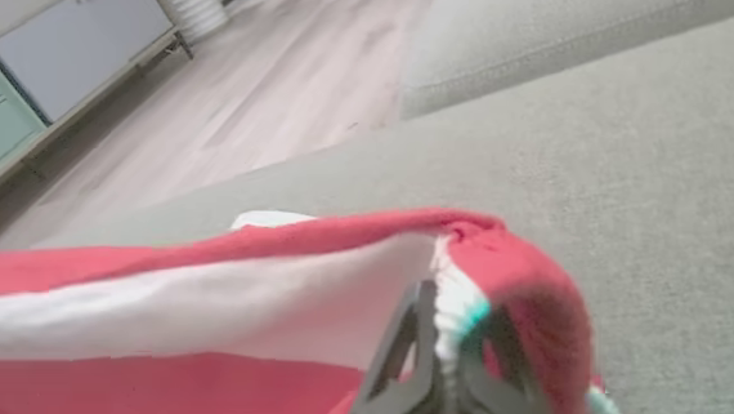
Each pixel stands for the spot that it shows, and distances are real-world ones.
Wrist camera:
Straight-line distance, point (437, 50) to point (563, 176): 14.4 inches.
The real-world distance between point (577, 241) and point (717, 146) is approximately 2.8 inches.
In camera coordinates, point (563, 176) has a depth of 10.6 inches.
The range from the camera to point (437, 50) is 24.0 inches.
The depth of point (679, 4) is 18.8 inches.
